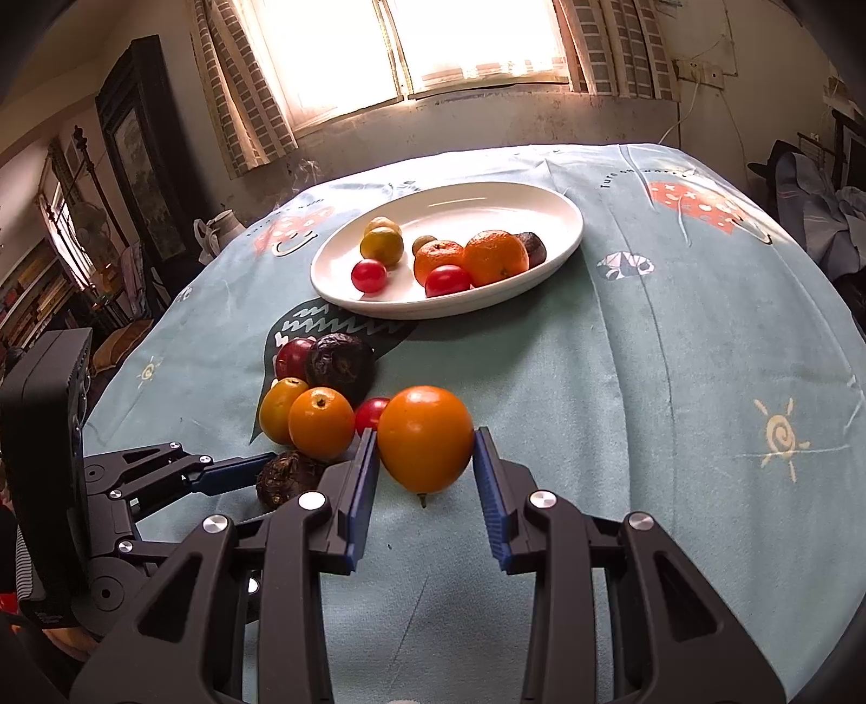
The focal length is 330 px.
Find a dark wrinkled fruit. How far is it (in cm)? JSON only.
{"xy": [341, 365], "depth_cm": 19.7}
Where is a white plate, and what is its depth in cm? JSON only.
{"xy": [458, 211], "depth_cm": 35.8}
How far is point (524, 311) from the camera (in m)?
0.219
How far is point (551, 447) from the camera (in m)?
0.140
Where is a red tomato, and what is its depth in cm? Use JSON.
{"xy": [446, 279], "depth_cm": 21.1}
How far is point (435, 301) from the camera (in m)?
0.200
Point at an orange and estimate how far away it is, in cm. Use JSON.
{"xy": [425, 438], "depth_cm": 10.7}
